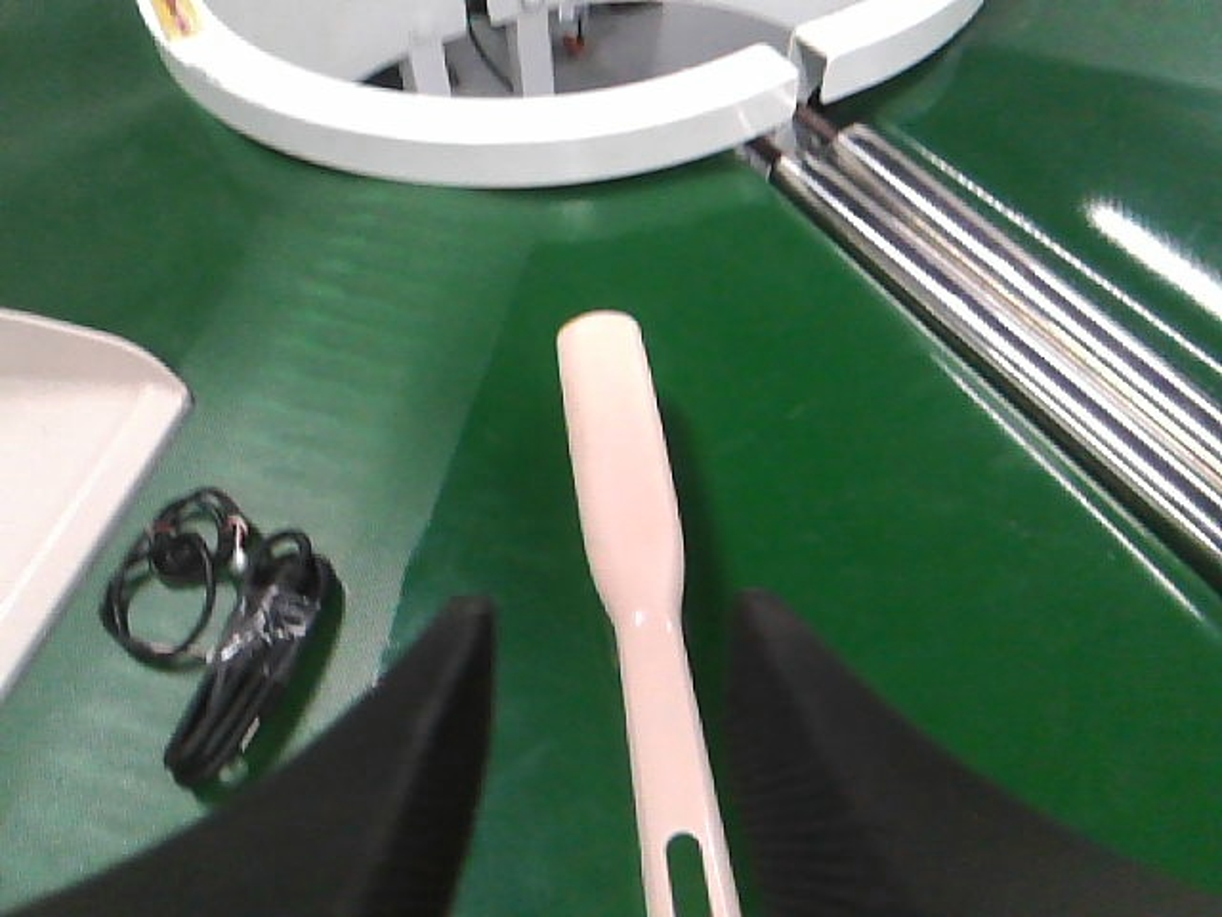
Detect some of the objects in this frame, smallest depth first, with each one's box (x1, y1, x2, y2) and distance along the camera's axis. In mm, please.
1. pink spatula: [558, 311, 739, 917]; 381 mm
2. black cable bundle: [99, 487, 338, 787]; 385 mm
3. metal rod: [825, 124, 1222, 489]; 448 mm
4. metal rod: [768, 153, 1222, 585]; 454 mm
5. white plastic tray: [0, 309, 191, 697]; 459 mm
6. white ring: [137, 0, 983, 187]; 569 mm

